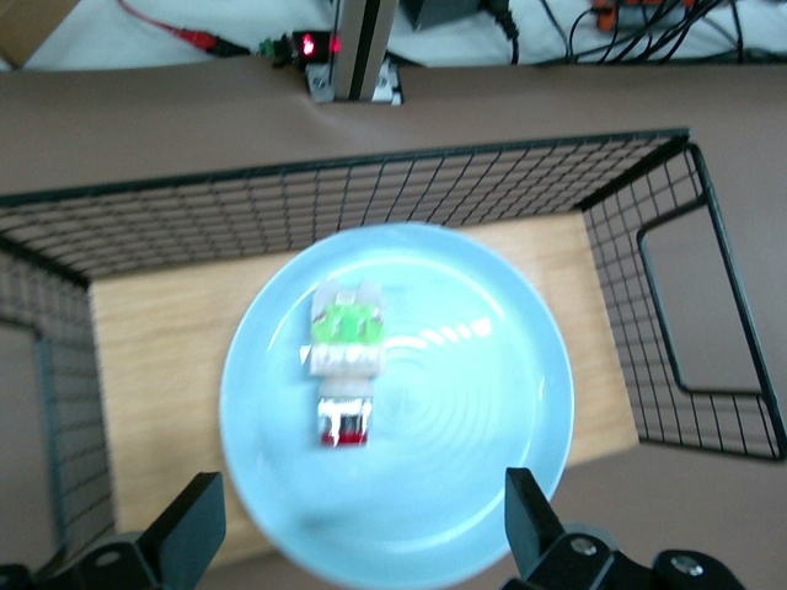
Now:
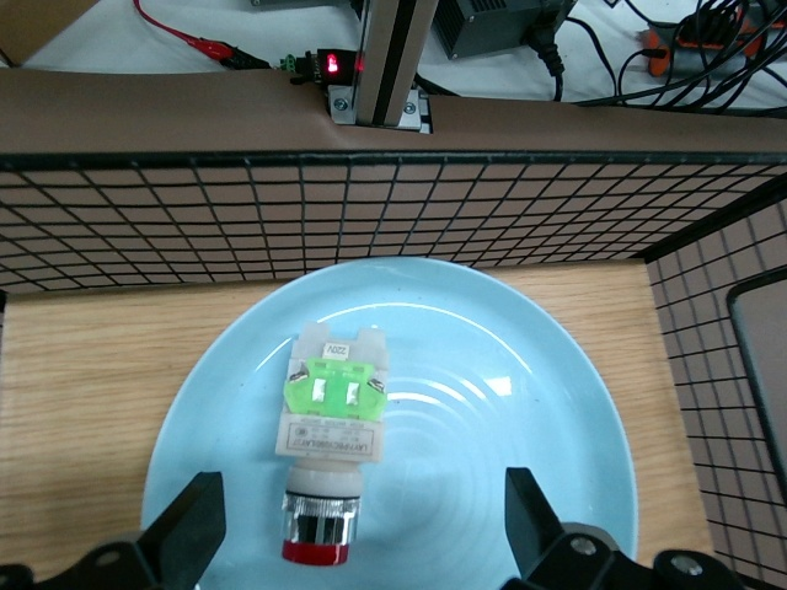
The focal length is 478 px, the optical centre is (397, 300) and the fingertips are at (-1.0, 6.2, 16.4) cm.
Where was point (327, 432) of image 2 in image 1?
[345, 356]
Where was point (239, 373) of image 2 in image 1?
[273, 321]
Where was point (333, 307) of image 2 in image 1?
[339, 266]
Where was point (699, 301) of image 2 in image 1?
[619, 241]
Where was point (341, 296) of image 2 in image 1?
[343, 258]
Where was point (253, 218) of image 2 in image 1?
[275, 208]
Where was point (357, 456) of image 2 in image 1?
[368, 370]
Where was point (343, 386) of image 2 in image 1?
[353, 323]
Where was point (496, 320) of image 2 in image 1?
[464, 267]
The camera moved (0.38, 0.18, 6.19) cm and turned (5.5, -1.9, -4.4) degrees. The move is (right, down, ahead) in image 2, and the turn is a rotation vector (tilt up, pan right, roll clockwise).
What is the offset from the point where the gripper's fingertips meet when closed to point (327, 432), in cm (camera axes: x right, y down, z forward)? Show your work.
Same point in image 1: (345, 356)
Lens distortion: small
With the camera's turn undone = (345, 356) rotated by (-5.5, 1.9, 4.4) degrees = (354, 399)
Parallax in y = 399 - 432 = -33 px
Pixels from centre = 399 - 300 = 99 px
Depth = (focal length * move down - pixels from centre * move ahead) / parallax = (478 * 0.18 - 99 * 6.19) / (-33) = (86.04 - 612.81) / (-33) = -526.77 / (-33) = 16.0 cm
Right of the camera = (x - centre x) * depth / focal length = (327 - 397) * 16.0 / 478 = -2.3 cm
Down from the camera = (y - centre y) * depth / focal length = (432 - 300) * 16.0 / 478 = 4.4 cm
From the fingertips = (right, down, depth) - fingertips = (-2.3, 4.4, 16.0) - (-1.0, 6.2, 16.4) = (-1.3, -1.8, -0.4) cm
If I closed now, would that point be between the fingertips? no
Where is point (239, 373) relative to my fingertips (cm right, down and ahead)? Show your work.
Same point in image 1: (273, 321)
Lens distortion: small
With the camera's turn undone = (273, 321) rotated by (-5.5, 1.9, 4.4) degrees = (286, 358)
Parallax in x = 286 - 239 = 47 px
Pixels from centre = 286 - 397 = -111 px
Depth = (focal length * move right - pixels from centre * move ahead) / parallax = (478 * 0.38 - (-111) * 6.19) / 47 = (181.64 - (-687.09)) / 47 = 868.73 / 47 = 18.5 cm
Right of the camera = (x - centre x) * depth / focal length = (239 - 397) * 18.5 / 478 = -6.1 cm
Down from the camera = (y - centre y) * depth / focal length = (373 - 300) * 18.5 / 478 = 2.8 cm
From the fingertips = (right, down, depth) - fingertips = (-6.1, 2.8, 18.5) - (-1.0, 6.2, 16.4) = (-5.1, -3.4, 2.1) cm
If I closed now, would that point be between the fingertips? no
